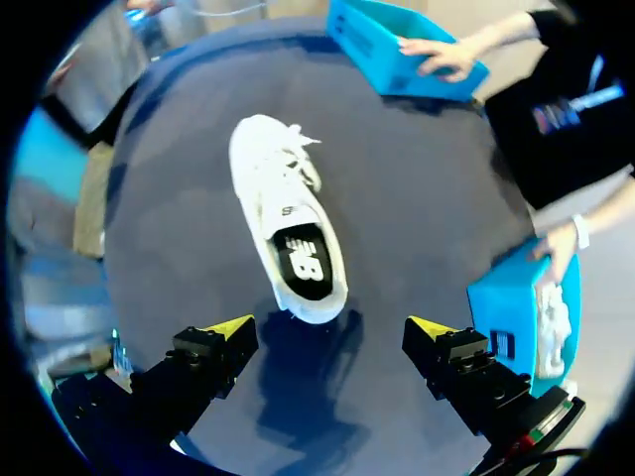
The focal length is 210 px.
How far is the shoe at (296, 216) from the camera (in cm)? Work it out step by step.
True size ≈ 7.6 cm
Edge pixels: (249, 227), (324, 211)
Size in the image = √((324 - 249)² + (227 - 211)²) = 77 px
Distance = focal length × true size / size in the image = 210 × 7.6 / 77 = 20.7 cm
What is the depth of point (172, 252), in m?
0.25
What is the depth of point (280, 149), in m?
0.22
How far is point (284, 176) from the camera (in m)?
0.20
